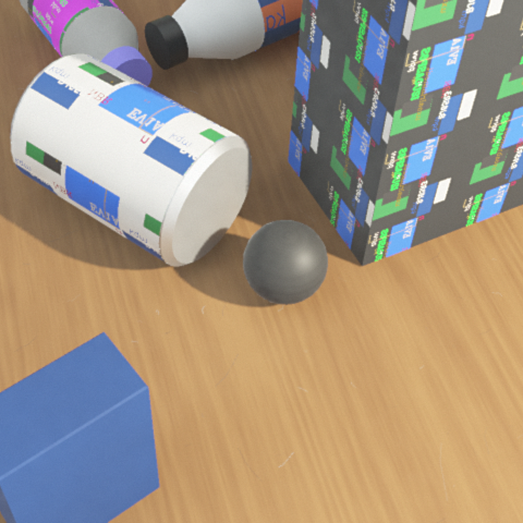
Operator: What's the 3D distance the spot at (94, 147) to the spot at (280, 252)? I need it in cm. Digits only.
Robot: 10.5
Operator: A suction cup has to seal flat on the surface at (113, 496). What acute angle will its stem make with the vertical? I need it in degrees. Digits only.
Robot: 90
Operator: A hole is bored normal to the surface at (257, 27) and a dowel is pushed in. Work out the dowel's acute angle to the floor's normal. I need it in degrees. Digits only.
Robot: 77
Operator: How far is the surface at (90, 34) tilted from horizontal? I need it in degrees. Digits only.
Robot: 36
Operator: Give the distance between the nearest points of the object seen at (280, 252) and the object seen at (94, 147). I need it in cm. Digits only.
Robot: 2.2
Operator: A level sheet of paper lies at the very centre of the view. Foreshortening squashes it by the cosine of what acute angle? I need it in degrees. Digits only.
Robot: 38
